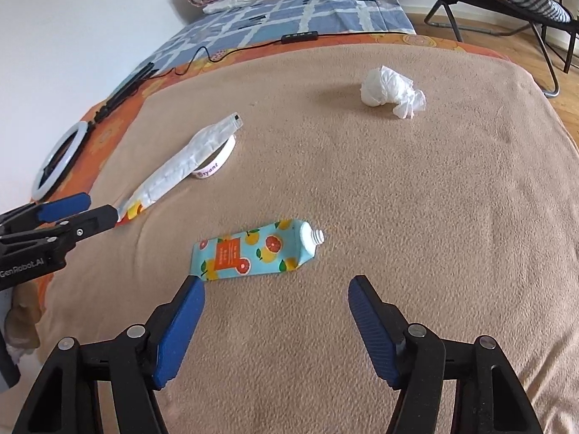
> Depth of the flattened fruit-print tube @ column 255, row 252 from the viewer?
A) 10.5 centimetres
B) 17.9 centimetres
B
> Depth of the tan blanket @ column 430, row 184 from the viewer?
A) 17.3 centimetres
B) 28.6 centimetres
A
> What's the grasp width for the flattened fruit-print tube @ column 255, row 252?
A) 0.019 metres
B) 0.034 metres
B
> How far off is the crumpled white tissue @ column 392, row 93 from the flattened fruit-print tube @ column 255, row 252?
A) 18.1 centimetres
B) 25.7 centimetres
A
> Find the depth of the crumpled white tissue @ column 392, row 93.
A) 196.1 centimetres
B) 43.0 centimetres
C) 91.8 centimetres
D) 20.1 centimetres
D
